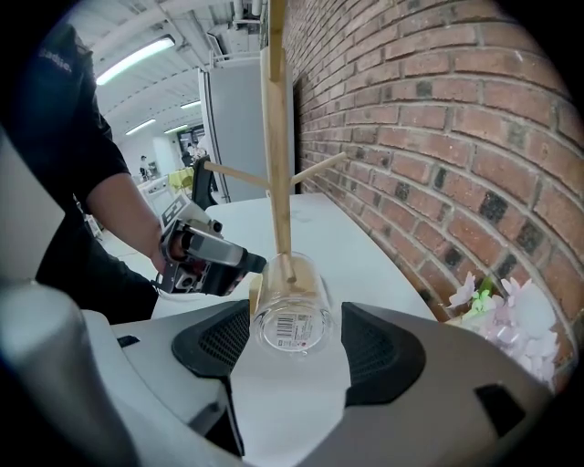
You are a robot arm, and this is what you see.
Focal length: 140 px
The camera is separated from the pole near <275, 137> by 10 centimetres.
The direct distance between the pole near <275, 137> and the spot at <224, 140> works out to 88 centimetres.
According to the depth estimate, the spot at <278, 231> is 16 centimetres from the camera.
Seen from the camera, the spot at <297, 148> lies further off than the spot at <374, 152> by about 67 centimetres.
